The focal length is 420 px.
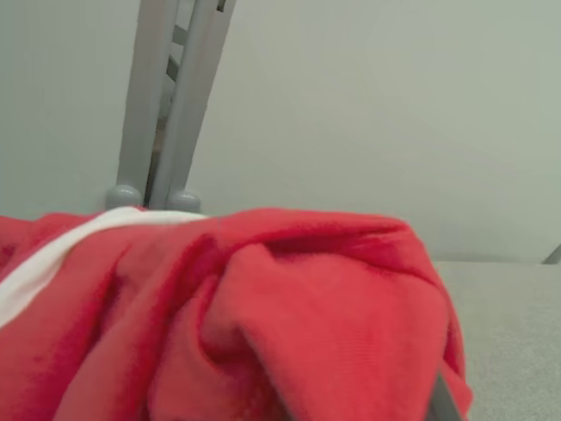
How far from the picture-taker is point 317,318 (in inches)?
2.98

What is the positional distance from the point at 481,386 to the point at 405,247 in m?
0.270

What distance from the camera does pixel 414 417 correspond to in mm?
62

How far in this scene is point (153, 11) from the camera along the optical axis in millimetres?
449

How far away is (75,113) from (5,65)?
0.230 ft

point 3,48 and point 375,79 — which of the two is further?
point 375,79

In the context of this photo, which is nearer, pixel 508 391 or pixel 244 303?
pixel 244 303

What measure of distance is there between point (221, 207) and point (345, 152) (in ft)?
0.633

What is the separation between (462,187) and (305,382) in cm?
74.5

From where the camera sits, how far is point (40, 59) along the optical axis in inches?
17.65

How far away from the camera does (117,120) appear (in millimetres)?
504

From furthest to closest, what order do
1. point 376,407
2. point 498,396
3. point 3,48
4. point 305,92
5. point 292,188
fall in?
point 292,188 → point 305,92 → point 3,48 → point 498,396 → point 376,407

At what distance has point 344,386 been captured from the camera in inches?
2.56

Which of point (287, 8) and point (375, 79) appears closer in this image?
point (287, 8)

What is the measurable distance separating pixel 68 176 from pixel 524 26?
0.617 m

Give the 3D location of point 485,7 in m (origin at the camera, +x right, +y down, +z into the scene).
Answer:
(0.262, -0.262, 0.523)

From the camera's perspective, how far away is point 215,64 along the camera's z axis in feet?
1.620

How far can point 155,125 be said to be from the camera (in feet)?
1.710

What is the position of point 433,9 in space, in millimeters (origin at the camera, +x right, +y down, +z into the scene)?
(186, -246, 509)

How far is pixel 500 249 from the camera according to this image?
908 millimetres

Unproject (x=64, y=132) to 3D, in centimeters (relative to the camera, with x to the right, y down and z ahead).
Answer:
(-22.6, -8.1, 49.7)

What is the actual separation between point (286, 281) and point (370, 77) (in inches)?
20.24

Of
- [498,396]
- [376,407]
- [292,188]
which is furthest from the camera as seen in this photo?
[292,188]
